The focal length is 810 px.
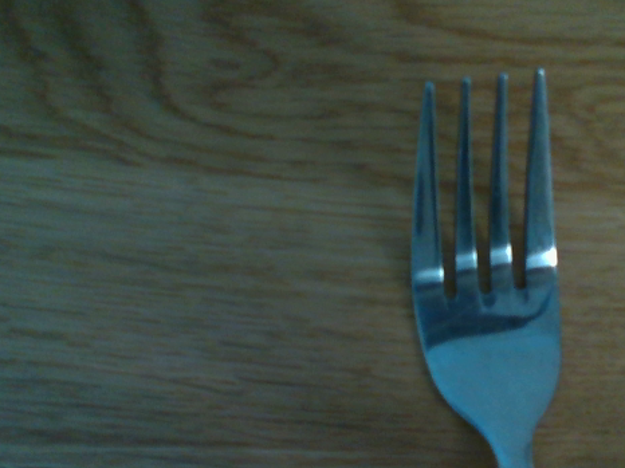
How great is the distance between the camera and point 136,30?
0.164 metres

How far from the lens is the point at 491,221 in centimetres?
15.7

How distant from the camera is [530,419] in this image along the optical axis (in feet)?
0.491

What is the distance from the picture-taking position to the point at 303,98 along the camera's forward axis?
6.38 inches

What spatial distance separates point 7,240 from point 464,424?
0.094m

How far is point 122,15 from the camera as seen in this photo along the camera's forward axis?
16.4cm

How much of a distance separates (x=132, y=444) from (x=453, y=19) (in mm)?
104

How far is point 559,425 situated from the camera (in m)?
0.154

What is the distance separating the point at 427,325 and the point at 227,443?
1.73 inches

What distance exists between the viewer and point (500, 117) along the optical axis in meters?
0.160

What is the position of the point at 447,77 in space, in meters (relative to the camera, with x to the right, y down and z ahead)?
(0.027, -0.031, 0.163)

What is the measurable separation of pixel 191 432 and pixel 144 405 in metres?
0.010

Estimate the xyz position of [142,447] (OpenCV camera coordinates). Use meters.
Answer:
(-0.032, 0.040, 0.152)

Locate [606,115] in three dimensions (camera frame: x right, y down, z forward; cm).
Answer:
(5.8, -2.3, 16.2)

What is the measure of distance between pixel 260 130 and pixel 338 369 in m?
0.049

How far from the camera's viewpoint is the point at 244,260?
0.157m

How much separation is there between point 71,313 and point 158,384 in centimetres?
2.1

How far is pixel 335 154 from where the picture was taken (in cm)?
16.1
